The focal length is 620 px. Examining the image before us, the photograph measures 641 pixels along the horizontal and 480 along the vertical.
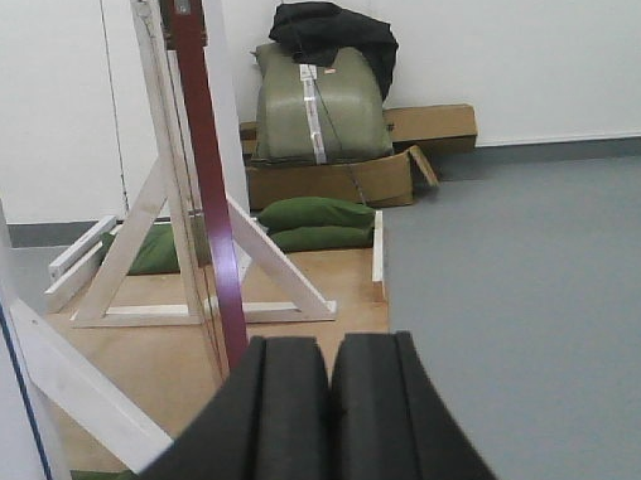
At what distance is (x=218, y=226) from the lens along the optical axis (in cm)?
90.1

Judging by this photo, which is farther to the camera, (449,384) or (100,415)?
(449,384)

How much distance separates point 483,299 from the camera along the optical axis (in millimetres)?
1979

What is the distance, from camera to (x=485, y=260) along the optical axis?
7.308ft

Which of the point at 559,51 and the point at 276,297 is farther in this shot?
the point at 559,51

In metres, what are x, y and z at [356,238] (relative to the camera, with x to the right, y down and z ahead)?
(0.138, -0.005, 2.358)

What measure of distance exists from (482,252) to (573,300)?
0.439m

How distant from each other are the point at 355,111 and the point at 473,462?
2658 mm

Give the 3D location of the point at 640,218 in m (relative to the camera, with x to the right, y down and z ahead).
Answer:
(1.260, -0.085, 2.452)

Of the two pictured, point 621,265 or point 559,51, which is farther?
point 559,51

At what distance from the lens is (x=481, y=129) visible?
125.09 inches

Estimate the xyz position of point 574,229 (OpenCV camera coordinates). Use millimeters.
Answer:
(983, -40, 2404)

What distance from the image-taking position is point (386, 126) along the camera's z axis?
9.074 feet

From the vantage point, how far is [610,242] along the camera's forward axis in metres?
2.269

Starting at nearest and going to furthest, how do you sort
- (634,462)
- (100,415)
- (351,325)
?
1. (100,415)
2. (634,462)
3. (351,325)

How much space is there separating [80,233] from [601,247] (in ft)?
6.887

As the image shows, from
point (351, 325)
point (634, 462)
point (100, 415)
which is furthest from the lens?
point (351, 325)

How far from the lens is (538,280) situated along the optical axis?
81.19 inches

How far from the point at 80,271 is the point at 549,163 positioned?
2.295m

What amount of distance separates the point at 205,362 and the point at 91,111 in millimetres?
1315

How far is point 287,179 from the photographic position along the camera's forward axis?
9.131 feet

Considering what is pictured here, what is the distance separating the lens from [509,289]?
2025 millimetres

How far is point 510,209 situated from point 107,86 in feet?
5.695
